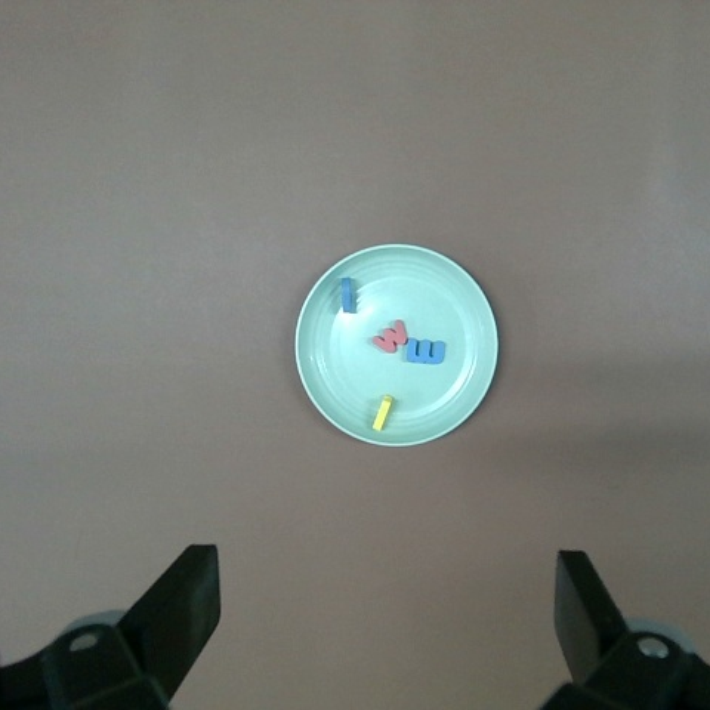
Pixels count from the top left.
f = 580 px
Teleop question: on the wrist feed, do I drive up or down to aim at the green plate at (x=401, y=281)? Go up.
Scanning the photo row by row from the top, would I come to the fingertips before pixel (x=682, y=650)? Yes.
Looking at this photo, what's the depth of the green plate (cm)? The green plate sits about 57.8 centimetres away.
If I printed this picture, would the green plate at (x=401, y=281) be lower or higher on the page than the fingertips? The green plate at (x=401, y=281) is higher in the picture.
